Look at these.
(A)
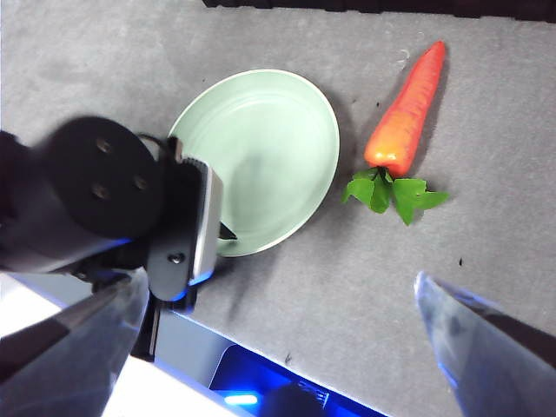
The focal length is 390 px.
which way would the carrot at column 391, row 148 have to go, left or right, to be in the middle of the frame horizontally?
left

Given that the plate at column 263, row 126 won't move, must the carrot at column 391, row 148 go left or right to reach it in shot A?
left

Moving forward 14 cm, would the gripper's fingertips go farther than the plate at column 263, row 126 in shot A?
No.

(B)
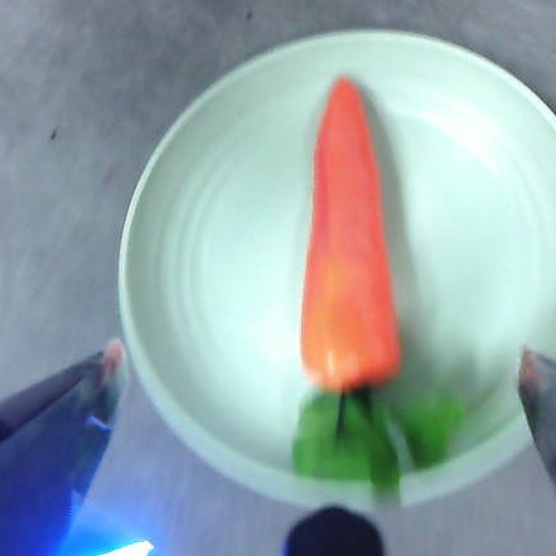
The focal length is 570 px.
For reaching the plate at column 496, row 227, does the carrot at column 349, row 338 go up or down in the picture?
up

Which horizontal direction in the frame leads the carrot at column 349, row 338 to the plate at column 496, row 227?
right

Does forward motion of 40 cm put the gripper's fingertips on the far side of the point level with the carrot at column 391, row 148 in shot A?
Yes.

